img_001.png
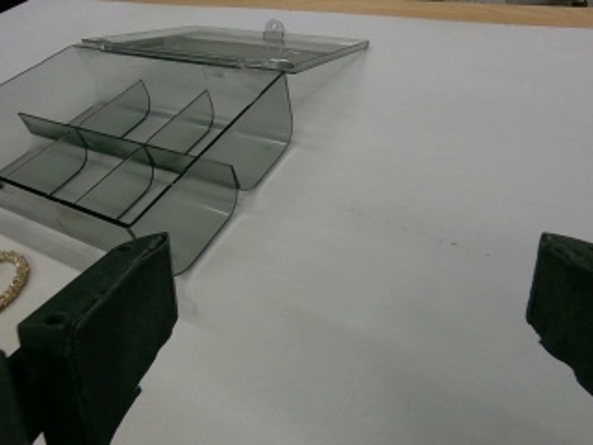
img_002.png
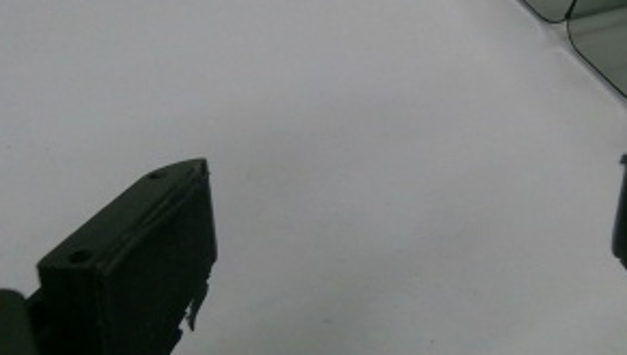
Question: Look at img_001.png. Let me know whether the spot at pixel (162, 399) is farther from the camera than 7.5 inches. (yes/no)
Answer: No

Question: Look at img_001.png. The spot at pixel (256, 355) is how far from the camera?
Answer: About 6.2 inches

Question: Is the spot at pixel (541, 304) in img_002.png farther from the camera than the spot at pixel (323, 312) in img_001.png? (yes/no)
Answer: No

